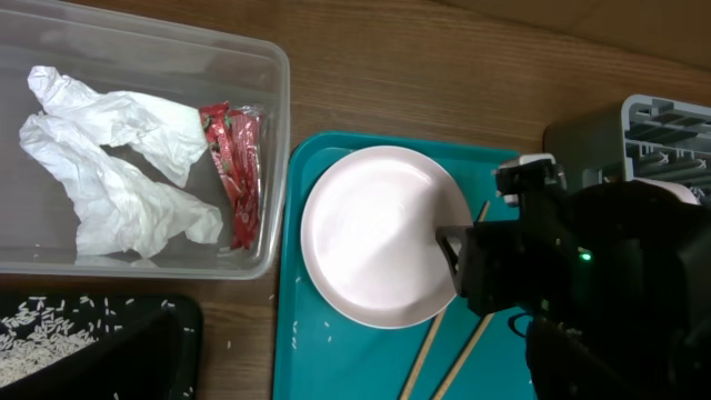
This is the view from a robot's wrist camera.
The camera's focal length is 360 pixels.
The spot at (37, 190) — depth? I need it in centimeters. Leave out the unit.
31.9
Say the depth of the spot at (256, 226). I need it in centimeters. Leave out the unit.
32.9
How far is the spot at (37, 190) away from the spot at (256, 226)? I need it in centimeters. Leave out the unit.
19.7
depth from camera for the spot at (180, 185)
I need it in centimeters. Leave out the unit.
33.3
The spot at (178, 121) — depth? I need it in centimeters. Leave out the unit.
33.4
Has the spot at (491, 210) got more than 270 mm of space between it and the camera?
yes
